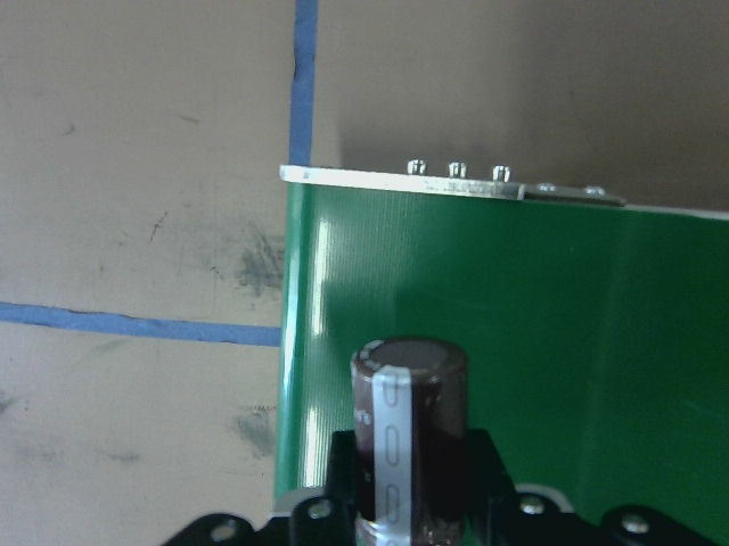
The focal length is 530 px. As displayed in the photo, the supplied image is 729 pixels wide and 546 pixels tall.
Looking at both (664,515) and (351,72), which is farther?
(351,72)

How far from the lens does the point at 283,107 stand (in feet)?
0.796

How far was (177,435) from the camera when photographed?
280mm

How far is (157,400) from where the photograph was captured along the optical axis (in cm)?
27.7

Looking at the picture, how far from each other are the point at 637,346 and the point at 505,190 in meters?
0.072

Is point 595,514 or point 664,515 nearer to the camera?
point 664,515

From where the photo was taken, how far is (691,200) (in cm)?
23.3

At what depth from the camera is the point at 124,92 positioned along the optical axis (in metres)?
0.248

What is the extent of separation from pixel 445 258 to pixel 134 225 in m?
0.164

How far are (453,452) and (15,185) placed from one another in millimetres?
252

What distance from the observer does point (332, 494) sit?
120mm

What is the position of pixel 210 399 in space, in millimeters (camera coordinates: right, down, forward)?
(-83, 67, 274)

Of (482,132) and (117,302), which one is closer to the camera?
(482,132)

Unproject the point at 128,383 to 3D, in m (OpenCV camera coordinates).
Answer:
(-0.127, 0.059, 0.277)

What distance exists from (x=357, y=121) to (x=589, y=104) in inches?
4.03

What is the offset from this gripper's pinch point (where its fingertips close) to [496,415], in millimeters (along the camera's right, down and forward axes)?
(33, -7, 28)

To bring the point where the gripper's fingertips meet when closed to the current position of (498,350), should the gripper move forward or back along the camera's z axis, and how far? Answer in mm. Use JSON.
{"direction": "forward", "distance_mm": 24}

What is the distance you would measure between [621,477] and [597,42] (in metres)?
0.176

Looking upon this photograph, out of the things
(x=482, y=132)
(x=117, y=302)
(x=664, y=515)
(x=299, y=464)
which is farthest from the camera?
(x=117, y=302)

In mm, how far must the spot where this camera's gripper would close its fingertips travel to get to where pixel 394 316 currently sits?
50

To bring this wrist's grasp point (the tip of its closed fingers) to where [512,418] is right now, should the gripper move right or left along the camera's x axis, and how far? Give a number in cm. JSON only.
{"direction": "right", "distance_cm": 3.9}

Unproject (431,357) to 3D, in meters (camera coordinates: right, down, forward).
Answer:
(0.016, 0.023, 0.141)

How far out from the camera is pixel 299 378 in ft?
0.630

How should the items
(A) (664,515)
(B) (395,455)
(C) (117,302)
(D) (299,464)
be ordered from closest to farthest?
(A) (664,515)
(B) (395,455)
(D) (299,464)
(C) (117,302)

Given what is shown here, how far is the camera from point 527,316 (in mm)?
182

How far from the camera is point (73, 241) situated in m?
0.265

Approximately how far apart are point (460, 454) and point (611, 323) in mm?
78
